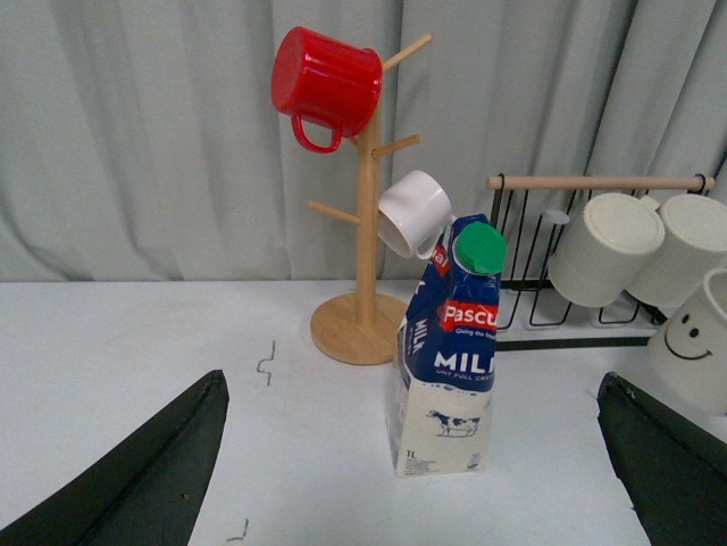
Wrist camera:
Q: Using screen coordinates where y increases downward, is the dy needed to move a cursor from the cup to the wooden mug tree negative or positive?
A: positive
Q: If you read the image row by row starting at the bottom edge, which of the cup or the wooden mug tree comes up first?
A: the wooden mug tree
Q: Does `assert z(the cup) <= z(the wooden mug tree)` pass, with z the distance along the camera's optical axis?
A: yes
